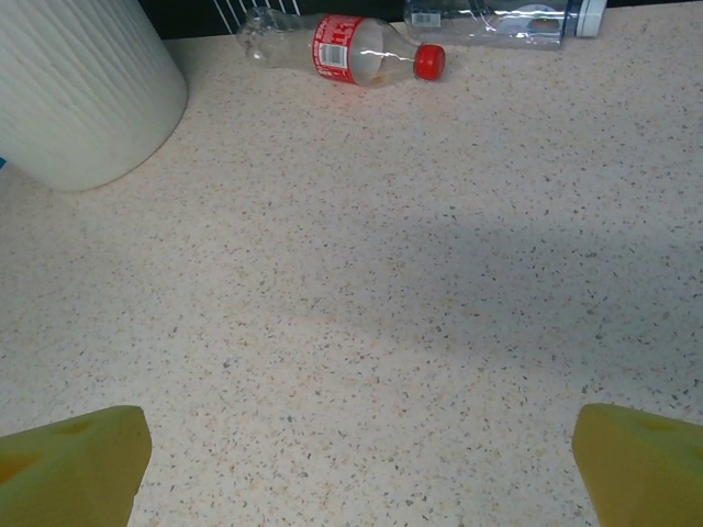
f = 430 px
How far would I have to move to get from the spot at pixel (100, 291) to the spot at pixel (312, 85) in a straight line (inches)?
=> 12.2 inches
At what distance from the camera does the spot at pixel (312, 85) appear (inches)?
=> 18.9 inches
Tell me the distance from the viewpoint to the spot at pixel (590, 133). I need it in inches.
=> 13.9 inches
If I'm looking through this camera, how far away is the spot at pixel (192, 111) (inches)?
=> 20.3 inches
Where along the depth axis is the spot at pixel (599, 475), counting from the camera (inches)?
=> 3.4 inches
